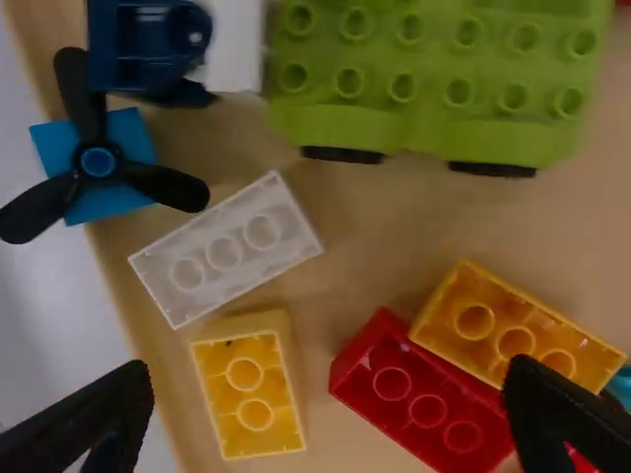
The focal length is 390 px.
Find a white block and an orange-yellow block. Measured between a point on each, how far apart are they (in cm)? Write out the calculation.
White block: pixel (227, 250), depth ≈ 14.6 cm
Orange-yellow block: pixel (519, 329), depth ≈ 13.3 cm
Offset across the image ≈ 10.8 cm
Depth offset = 14.6 - 13.3 = 1.3 cm
Straight-line distance = √(offset across the image² + depth offset²) = √(10.8² + 1.3²) = 10.9 cm
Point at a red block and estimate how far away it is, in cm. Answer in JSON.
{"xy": [425, 400], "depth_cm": 13.8}
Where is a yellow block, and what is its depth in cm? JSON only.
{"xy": [245, 383], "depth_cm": 14.3}
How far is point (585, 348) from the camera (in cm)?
13.0
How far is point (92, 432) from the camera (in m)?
0.070
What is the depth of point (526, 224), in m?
0.146
